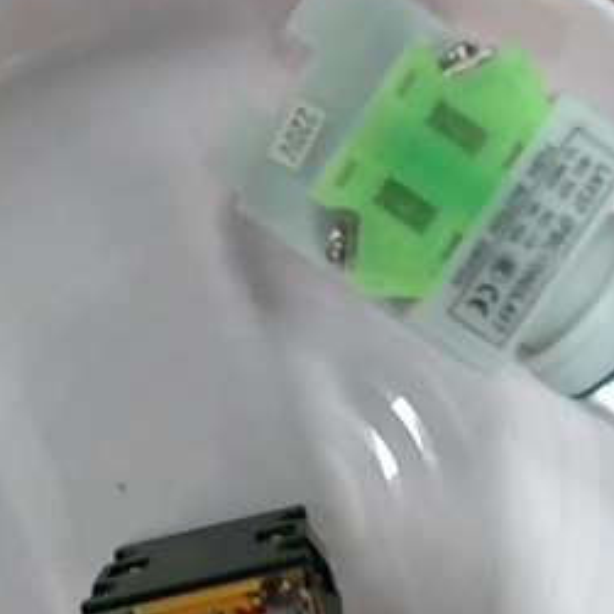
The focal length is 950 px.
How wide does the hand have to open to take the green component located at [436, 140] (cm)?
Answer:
around 2.0 centimetres
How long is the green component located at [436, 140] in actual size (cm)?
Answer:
around 3.4 centimetres
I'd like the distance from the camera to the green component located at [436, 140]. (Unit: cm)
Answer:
around 12.1 centimetres
